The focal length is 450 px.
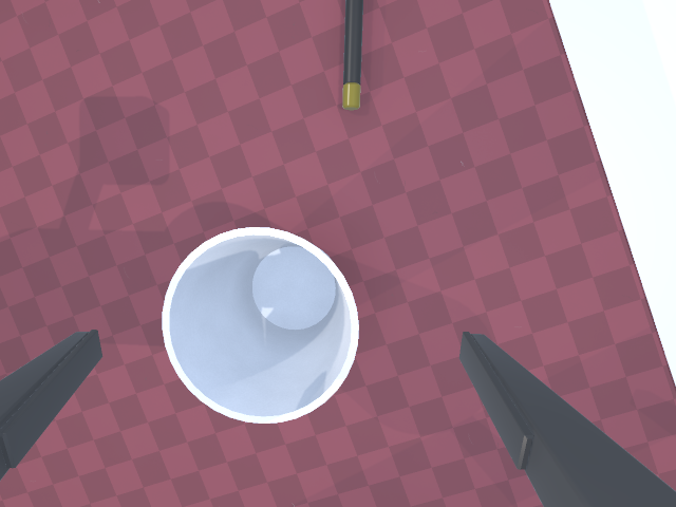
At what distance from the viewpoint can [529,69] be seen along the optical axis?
24.8cm

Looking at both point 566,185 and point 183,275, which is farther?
point 566,185

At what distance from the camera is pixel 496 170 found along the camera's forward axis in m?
0.254

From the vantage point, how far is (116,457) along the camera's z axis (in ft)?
0.939

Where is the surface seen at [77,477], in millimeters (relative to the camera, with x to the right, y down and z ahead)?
(-173, 149, 290)

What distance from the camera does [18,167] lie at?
0.888 ft

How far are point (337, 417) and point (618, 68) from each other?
869 millimetres

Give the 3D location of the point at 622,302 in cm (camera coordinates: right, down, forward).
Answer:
(15.8, 2.7, 25.7)

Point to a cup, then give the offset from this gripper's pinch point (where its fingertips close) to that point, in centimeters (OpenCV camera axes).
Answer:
(260, 324), offset (-2.8, 1.5, 12.8)

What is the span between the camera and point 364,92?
0.833 feet

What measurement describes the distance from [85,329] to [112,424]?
2.54 inches

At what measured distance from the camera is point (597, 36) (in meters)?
0.829

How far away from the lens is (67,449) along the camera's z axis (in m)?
0.288

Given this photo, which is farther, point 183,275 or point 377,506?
point 377,506

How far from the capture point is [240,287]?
0.248 m

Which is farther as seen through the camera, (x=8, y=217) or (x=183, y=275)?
(x=8, y=217)

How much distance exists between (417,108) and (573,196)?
3.87 inches

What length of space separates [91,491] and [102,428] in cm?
4.6
